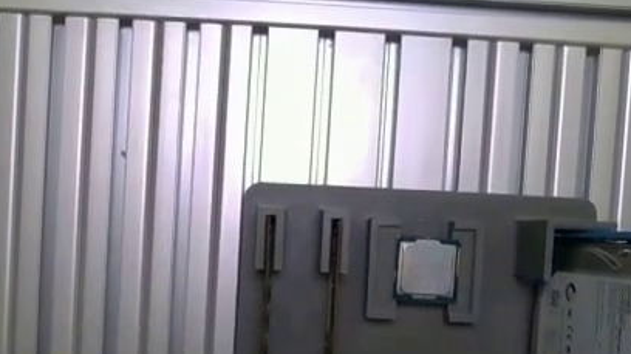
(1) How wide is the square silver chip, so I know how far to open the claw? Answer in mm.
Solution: Maybe 32 millimeters.
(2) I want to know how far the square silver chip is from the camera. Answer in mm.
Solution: Roughly 343 millimeters from the viewpoint.
